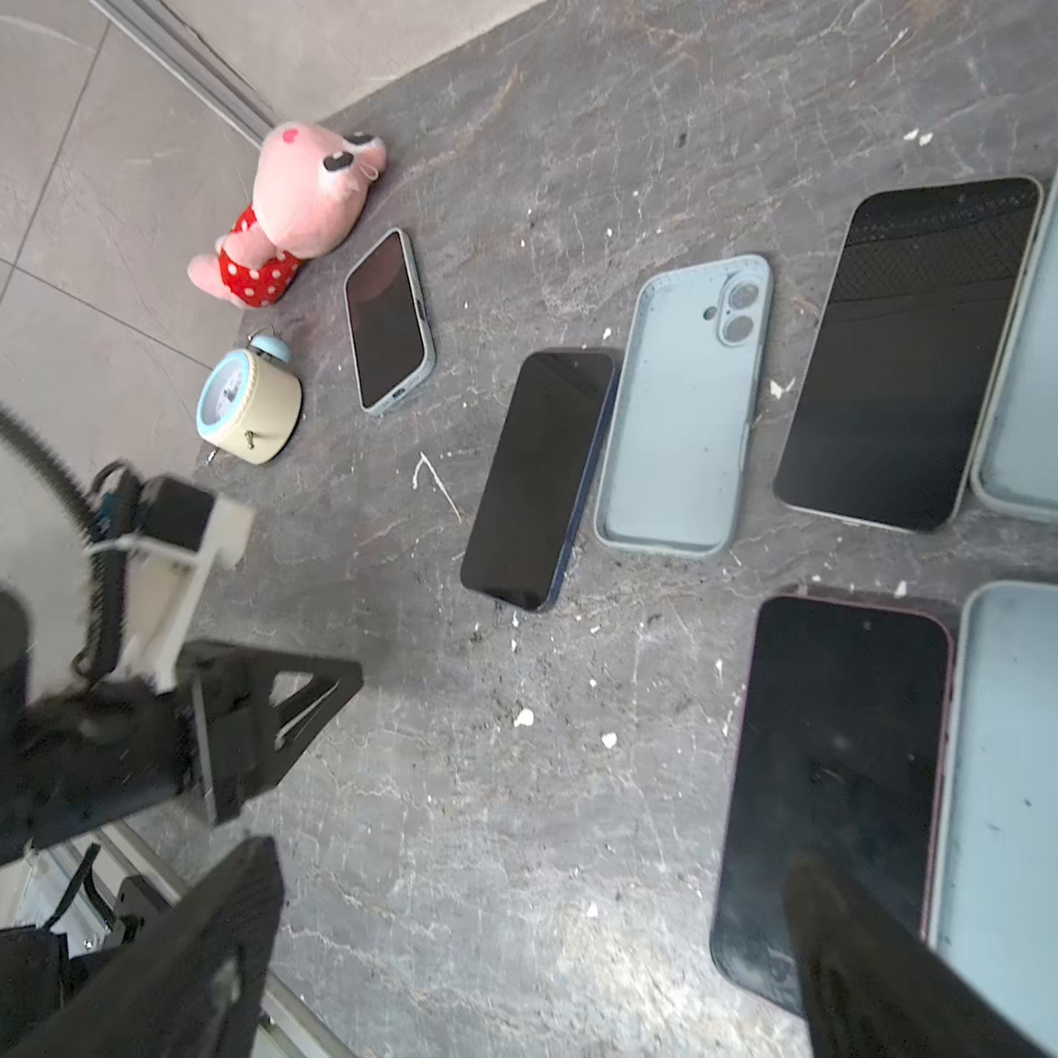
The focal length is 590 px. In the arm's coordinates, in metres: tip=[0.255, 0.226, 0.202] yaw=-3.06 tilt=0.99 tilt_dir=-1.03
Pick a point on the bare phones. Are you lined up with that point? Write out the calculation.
Bare phones: pixel (831, 778)
Spot straight below the gripper: (781, 813)
Gap right in the picture: about 0.021 m
Gap up in the picture: about 0.012 m
Picture right, in the arm's axes = (cos(yaw), sin(yaw)) = (cos(-3.06), sin(-3.06)) = (-0.997, -0.082)
Picture up, in the arm's axes = (-sin(yaw), cos(yaw)) = (0.082, -0.997)
Move = gap right * picture right + gap up * picture up = 0.021 * (-0.997, -0.082) + 0.012 * (0.082, -0.997) = (-0.020, -0.014) m
Goal = tip + move = (0.255, 0.226) + (-0.020, -0.014) = (0.235, 0.212) m
Length of the move = sqrt((-0.020)^2 + (-0.014)^2) = 0.024 m
Lined up (within 0.02 m)? 0.024 >= 0.02, so no
